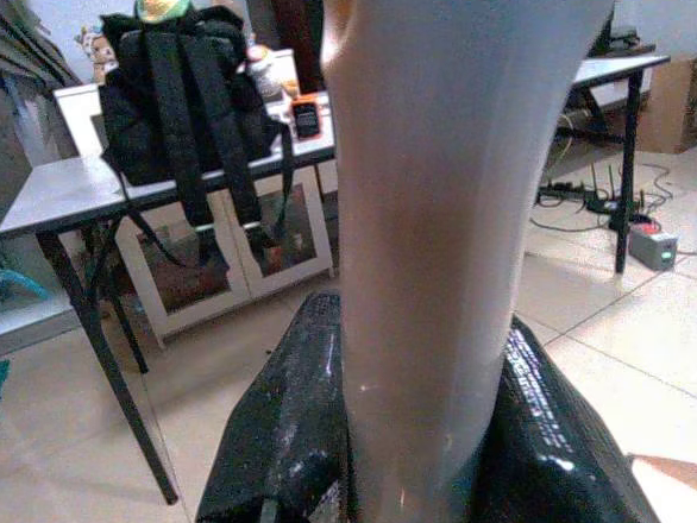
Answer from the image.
[request] What's the distance to the pale broom handle @ (428,221) from the camera position? Tell me briefly.
[reply] Estimated at 5.1 cm.
[request] What's the as-the-crow-flies distance from the pale broom handle @ (428,221) to the spot at (383,48)? Tell me briefly.
[reply] 1.7 cm or so.
[request] Say the depth of the spot at (347,467). Tell me briefly.
[reply] Estimated at 6.3 cm.
[request] distance from camera to the spot at (440,487)? Tell me briefly.
[reply] The camera is 6.1 cm from the spot at (440,487).
[request] distance the spot at (221,89) and the spot at (347,467)
Tell me briefly.
[reply] I'd say 73.1 cm.
[request] Estimate the distance that separates the spot at (281,106) and the spot at (517,414). Tell me briefly.
[reply] My estimate is 95.8 cm.
